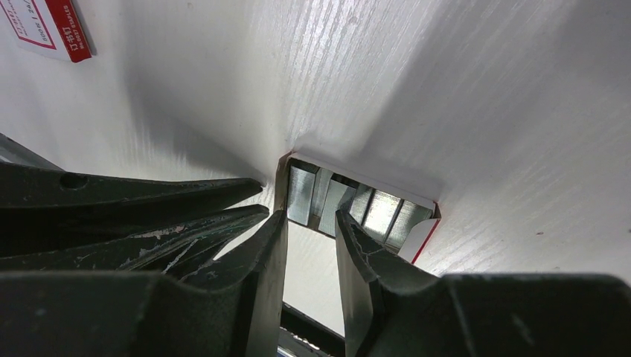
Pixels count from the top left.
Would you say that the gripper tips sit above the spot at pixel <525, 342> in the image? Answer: yes
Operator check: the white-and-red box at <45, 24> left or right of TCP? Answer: left
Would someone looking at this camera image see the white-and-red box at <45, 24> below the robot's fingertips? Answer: no
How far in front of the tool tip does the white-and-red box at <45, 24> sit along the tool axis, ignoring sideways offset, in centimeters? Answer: 6.5 cm
